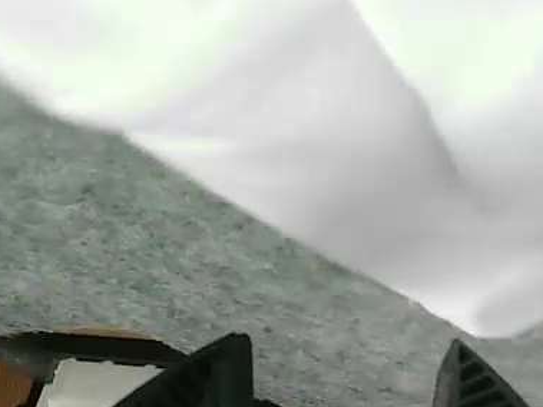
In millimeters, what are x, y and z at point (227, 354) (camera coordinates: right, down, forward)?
(-9, 29, 123)

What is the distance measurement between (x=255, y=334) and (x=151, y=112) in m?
0.080

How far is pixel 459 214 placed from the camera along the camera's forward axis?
0.115m

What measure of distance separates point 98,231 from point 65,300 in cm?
3.7

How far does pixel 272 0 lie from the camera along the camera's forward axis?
3.46 inches

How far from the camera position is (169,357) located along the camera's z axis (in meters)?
0.207

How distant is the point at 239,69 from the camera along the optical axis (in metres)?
0.098

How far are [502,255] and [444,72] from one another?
1.86 inches

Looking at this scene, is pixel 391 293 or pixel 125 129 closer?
pixel 125 129

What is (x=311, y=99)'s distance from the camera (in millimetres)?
100

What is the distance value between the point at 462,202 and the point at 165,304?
3.29 inches

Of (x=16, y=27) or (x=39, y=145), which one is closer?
(x=16, y=27)

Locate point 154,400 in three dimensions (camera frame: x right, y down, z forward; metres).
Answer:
(-0.020, 0.033, 0.107)

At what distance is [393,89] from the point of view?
0.095 meters

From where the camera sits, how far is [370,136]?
0.340 feet

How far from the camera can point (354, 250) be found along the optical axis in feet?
0.430

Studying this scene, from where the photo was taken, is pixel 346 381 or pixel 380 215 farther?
pixel 346 381
